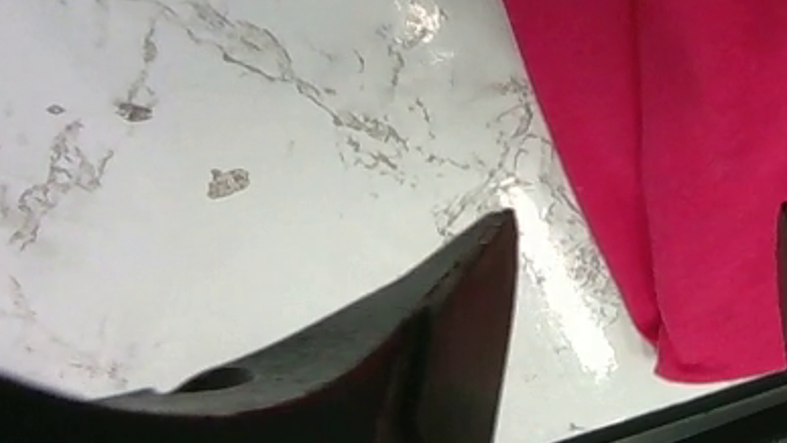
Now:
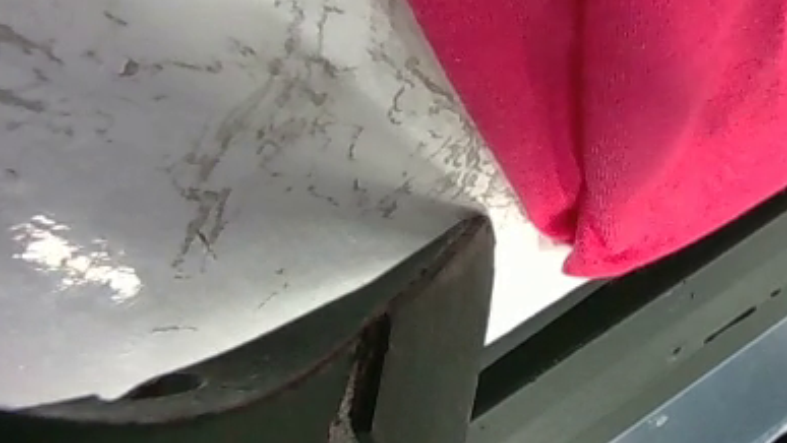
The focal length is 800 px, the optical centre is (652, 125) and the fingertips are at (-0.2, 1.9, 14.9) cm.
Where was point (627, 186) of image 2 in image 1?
[682, 301]
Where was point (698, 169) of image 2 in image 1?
[752, 309]
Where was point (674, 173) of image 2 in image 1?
[728, 306]
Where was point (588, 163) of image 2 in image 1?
[657, 281]
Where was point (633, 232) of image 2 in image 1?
[701, 348]
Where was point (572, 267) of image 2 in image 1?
[659, 369]
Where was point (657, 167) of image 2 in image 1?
[704, 294]
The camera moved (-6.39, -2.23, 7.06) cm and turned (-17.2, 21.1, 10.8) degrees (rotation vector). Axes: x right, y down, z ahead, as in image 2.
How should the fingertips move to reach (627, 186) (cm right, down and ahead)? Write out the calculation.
Same point in image 1: (682, 301)
Lens distortion: small
Without the rotation = (682, 301) rotated by (17.2, -21.1, -10.8) degrees = (390, 79)
Shift in x = 390 - 627 = -237 px
Pixels from centre = 390 - 652 = -262 px
Depth = (focal length * move right - pixels from centre * move ahead) / shift = (800 * (-6.39) - (-262) * 7.06) / (-237) = (-5112 - (-1849.72)) / (-237) = -3262.28 / (-237) = 13.8 cm
Right of the camera = (x - centre x) * depth / focal length = (627 - 652) * 13.8 / 800 = -0.4 cm
Down from the camera = (y - centre y) * depth / focal length = (186 - 125) * 13.8 / 800 = 1.1 cm
From the fingertips = (right, down, depth) - fingertips = (-0.4, 1.1, 13.8) - (-0.2, 1.9, 14.9) = (-0.2, -0.8, -1.1) cm
Would the fingertips close on that exact spot? maybe
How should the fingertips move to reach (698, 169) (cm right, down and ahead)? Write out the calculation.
Same point in image 1: (752, 309)
Lens distortion: small
Without the rotation = (752, 309) rotated by (17.2, -21.1, -10.8) degrees = (464, 72)
Shift in x = 464 - 698 = -234 px
Pixels from centre = 464 - 652 = -188 px
Depth = (focal length * move right - pixels from centre * move ahead) / shift = (800 * (-6.39) - (-188) * 7.06) / (-234) = (-5112 - (-1327.28)) / (-234) = -3784.72 / (-234) = 16.2 cm
Right of the camera = (x - centre x) * depth / focal length = (698 - 652) * 16.2 / 800 = 0.9 cm
Down from the camera = (y - centre y) * depth / focal length = (169 - 125) * 16.2 / 800 = 0.9 cm
From the fingertips = (right, down, depth) - fingertips = (0.9, 0.9, 16.2) - (-0.2, 1.9, 14.9) = (1.1, -1.0, 1.3) cm
Would the fingertips close on that exact spot? no
